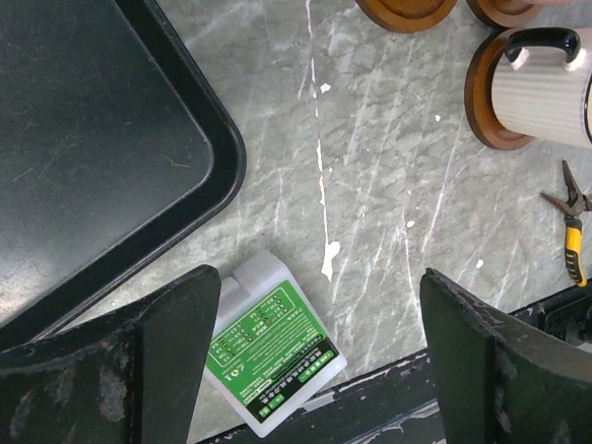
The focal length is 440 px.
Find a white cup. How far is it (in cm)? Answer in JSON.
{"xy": [566, 101], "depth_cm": 31.7}
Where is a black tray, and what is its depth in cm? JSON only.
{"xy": [75, 148], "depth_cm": 25.4}
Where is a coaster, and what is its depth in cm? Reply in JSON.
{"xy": [401, 4], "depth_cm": 32.6}
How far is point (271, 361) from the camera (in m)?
0.303
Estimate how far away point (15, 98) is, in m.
0.235
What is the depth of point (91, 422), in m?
0.072
